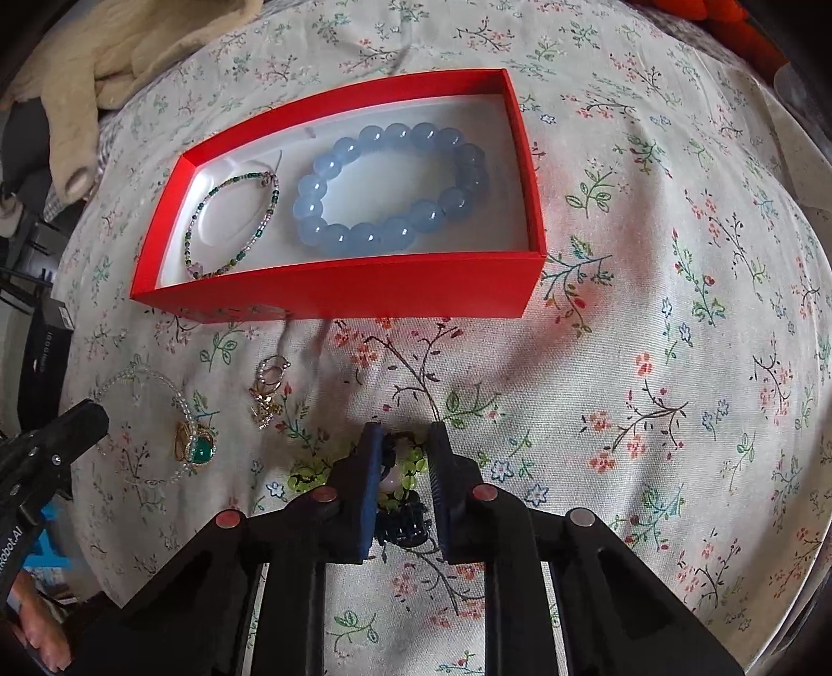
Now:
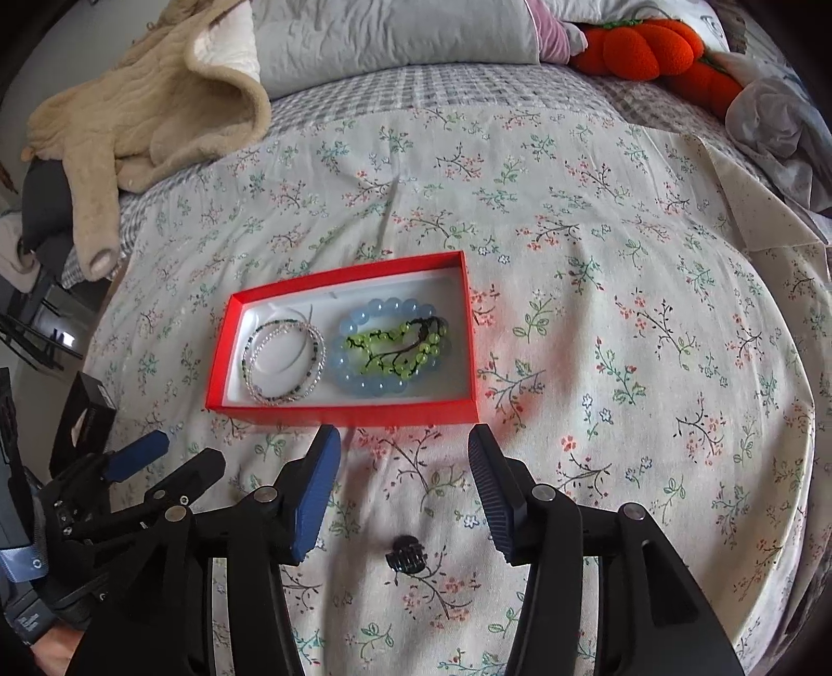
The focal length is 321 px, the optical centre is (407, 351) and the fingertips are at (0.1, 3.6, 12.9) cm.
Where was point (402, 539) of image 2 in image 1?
[395, 495]
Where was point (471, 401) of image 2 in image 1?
[531, 253]
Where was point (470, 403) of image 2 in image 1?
[529, 257]
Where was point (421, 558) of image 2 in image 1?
[422, 526]
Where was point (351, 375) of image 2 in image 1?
[324, 226]
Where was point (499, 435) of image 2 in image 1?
[551, 340]
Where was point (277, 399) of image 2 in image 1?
[217, 271]
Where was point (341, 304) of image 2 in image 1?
[321, 143]
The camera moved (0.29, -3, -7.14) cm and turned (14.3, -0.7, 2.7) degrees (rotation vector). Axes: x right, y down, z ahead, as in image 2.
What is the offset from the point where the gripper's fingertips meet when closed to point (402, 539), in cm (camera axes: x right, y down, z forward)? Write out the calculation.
In image 1: (395, 495)
Lens distortion: too large to triangulate
Estimated depth ≈ 17.4 cm
Right of the camera ≈ -0.3 cm
Down from the camera ≈ 11.7 cm
From the fingertips = (right, down, depth) - fingertips = (-0.3, 11.7, 17.4) - (0.1, 3.6, 12.9) = (-0.4, 8.1, 4.5) cm
Between the fingers? no
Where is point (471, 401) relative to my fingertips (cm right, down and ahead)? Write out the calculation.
In image 1: (531, 253)
Lens distortion: too large to triangulate
Estimated depth ≈ 14.8 cm
Right of the camera = (x - centre x) · depth / focal length = (471 - 407) · 14.8 / 321 = 3.0 cm
Down from the camera = (y - centre y) · depth / focal length = (401 - 351) · 14.8 / 321 = 2.3 cm
From the fingertips = (right, down, depth) - fingertips = (3.0, 2.3, 14.8) - (0.1, 3.6, 12.9) = (2.9, -1.3, 1.9) cm
Between the fingers? no
